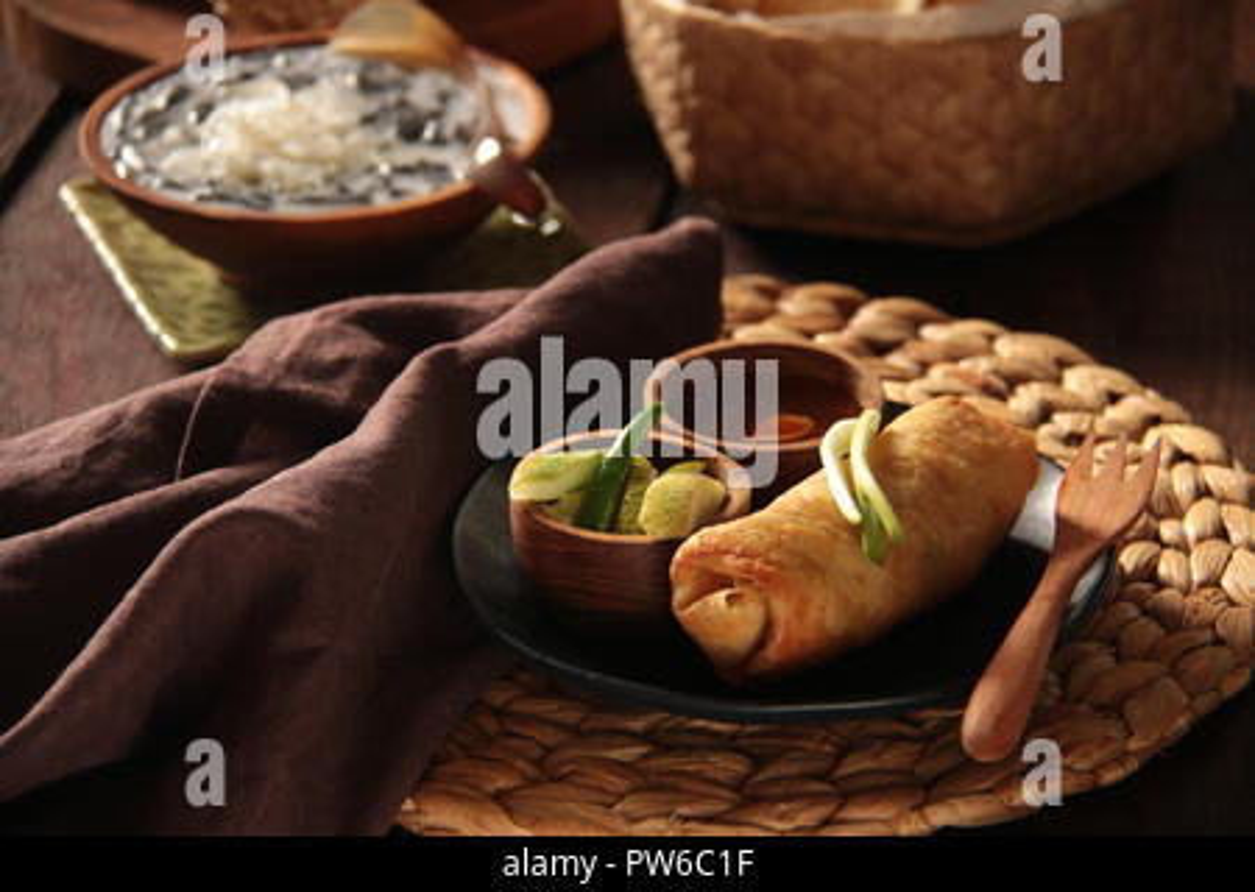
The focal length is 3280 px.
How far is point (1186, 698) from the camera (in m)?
0.990
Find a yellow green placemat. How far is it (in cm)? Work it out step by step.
Pixel: (230, 313)
Endpoints: (112, 274), (581, 252)
Span in the image = sqrt((581 - 112)^2 + (274 - 252)^2) = 470 px
Physical span ≈ 18.9 cm
Depth = focal length * physical span / span in the image = 3280 * 18.9 / 470 = 131.9 cm
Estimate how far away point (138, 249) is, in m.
1.339
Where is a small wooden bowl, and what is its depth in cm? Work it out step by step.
Pixel: (319, 232)
Endpoints: (135, 210), (531, 160)
Span in the image = sqrt((531 - 135)^2 + (210 - 160)^2) = 399 px
Physical span ≈ 15.4 cm
Depth = focal length * physical span / span in the image = 3280 * 15.4 / 399 = 126.6 cm
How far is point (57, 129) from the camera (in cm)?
149.5
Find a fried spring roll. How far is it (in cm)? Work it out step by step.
Pixel: (824, 564)
Endpoints: (693, 639), (1033, 444)
Span in the image = sqrt((1033 - 693)^2 + (639 - 444)^2) = 392 px
Physical span ≈ 11.5 cm
Depth = focal length * physical span / span in the image = 3280 * 11.5 / 392 = 96.2 cm
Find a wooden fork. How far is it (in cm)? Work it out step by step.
Pixel: (1044, 609)
Endpoints: (974, 756), (1125, 444)
Span in the image = sqrt((1125 - 974)^2 + (756 - 444)^2) = 347 px
Physical span ≈ 10.1 cm
Depth = focal length * physical span / span in the image = 3280 * 10.1 / 347 = 95.5 cm
